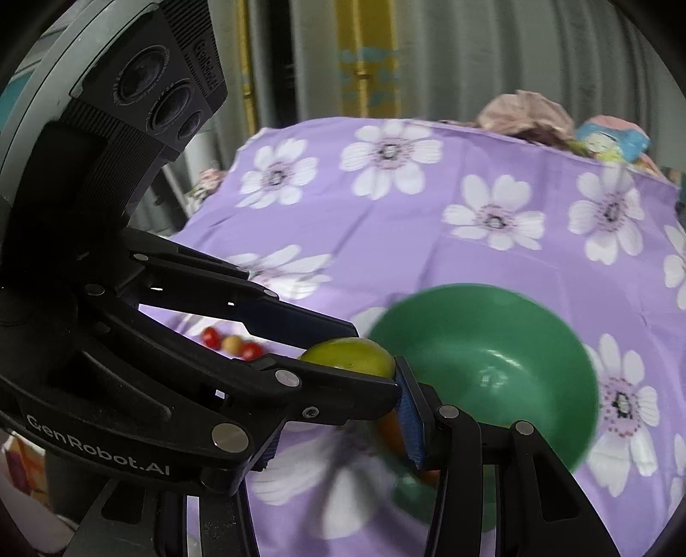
Q: depth from camera for the surface at column 328, row 264
Measure in cm. No need to be exact.
A: 41 centimeters
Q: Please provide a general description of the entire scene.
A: A black robotic gripper holds a rounded yellow-green item near a green bowl. Several small red and yellowish round items lie on a purple cloth with a white floral pattern. Crumpled fabric and a corrugated wall with yellow sections are visible in the background.
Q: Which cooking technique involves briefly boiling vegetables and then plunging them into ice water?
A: Blanching
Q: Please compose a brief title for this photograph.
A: Robotic Gripper at Work
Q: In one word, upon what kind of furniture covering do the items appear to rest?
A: Tablecloth
